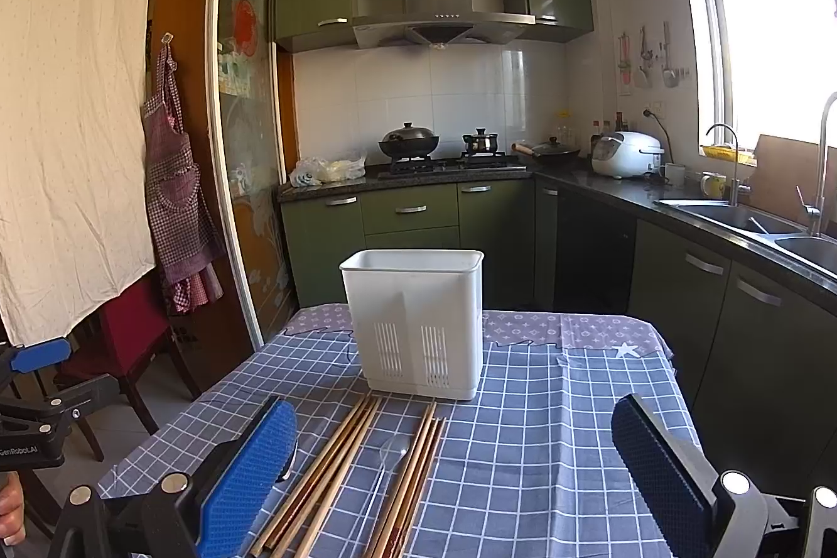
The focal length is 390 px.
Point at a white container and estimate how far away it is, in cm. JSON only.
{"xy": [415, 304], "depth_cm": 38.3}
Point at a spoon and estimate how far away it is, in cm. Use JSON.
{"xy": [390, 452], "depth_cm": 35.7}
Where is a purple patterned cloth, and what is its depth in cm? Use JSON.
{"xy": [631, 335], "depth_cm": 52.3}
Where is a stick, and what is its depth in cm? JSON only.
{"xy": [311, 536], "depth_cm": 25.9}
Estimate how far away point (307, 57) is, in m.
1.905
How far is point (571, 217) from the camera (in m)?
1.526
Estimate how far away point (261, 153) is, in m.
1.567
